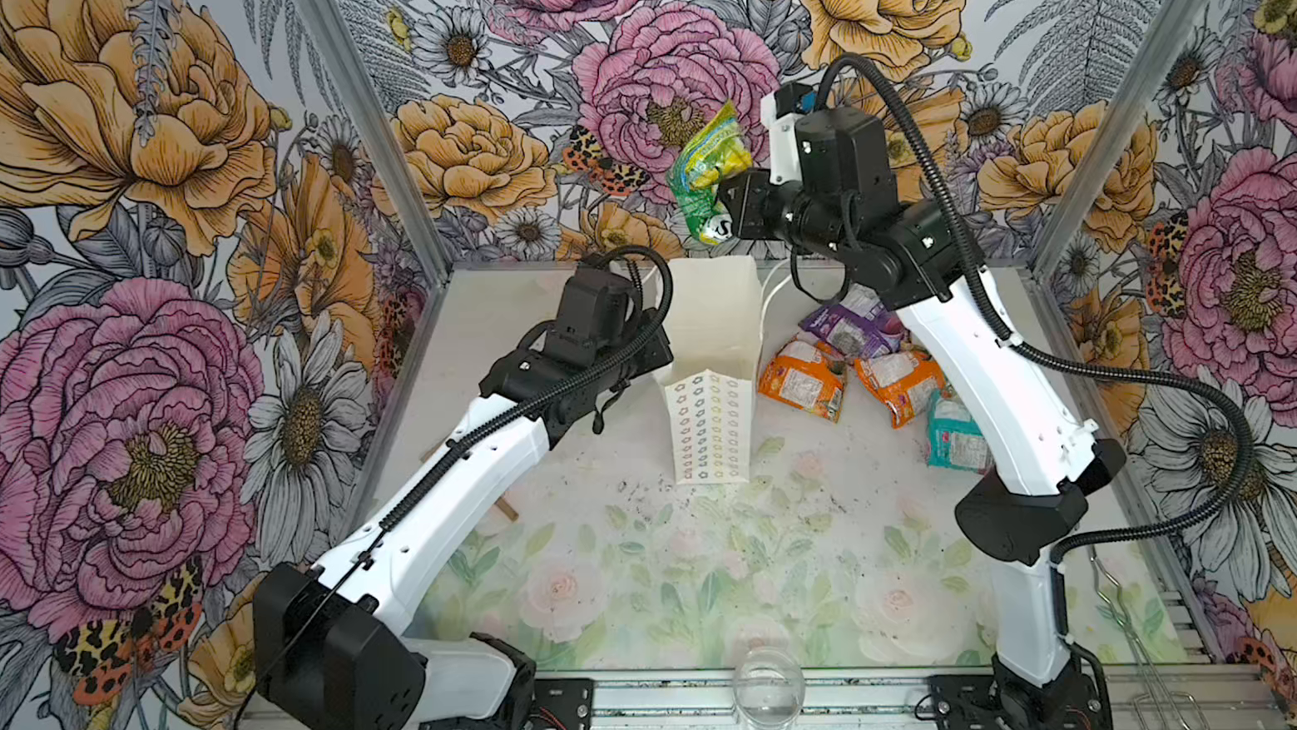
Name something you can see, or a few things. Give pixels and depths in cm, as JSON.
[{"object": "clear plastic cup", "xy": [769, 685], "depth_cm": 78.6}, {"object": "metal tongs", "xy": [1150, 710], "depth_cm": 76.4}, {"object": "aluminium front rail", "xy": [1144, 706], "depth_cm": 77.2}]
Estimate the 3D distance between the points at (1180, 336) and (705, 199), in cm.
73.4
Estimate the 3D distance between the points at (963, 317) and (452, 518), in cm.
40.5
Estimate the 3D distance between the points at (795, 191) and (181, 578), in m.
0.754
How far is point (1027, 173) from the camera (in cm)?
113.1
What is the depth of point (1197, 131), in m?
0.881
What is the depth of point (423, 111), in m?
1.021
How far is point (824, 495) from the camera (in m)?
0.936
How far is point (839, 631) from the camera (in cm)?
82.1
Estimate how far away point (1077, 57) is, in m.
0.964
